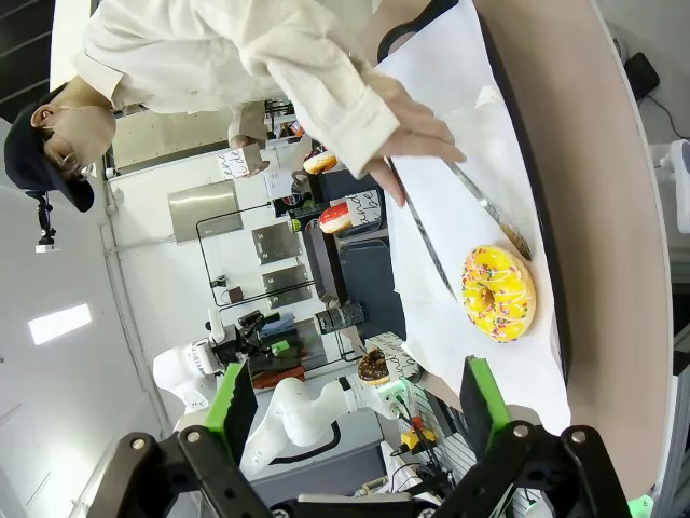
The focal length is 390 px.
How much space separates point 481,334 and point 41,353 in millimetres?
3479

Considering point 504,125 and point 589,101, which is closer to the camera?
point 589,101

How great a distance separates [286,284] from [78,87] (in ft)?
14.039

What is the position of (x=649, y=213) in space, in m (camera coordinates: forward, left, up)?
(0.201, -0.201, 0.035)

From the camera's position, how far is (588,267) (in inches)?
10.52

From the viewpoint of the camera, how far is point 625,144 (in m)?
0.204

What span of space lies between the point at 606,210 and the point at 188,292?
467.2 centimetres

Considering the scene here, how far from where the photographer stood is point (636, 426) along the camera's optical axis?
236 mm

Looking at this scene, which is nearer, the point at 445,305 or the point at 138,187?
the point at 445,305

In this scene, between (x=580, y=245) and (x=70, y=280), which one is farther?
(x=70, y=280)

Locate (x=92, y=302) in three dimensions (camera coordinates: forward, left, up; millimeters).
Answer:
(3491, 2665, -378)

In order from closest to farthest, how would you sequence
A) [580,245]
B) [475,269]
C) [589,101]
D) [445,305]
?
[589,101], [580,245], [475,269], [445,305]

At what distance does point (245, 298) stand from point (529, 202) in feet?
14.875

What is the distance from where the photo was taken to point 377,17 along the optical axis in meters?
0.453

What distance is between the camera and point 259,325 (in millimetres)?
904

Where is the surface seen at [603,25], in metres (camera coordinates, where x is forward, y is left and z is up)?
(0.185, -0.174, 0.163)

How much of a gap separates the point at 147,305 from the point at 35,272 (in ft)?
5.573

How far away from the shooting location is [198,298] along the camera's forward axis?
14.600 ft

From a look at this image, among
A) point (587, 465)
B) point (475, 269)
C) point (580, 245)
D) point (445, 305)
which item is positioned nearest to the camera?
point (587, 465)

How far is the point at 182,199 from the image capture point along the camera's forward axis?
171.15 inches

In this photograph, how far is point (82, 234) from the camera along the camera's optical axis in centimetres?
353.9

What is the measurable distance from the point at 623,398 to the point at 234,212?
15.142ft

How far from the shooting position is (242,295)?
4587 millimetres
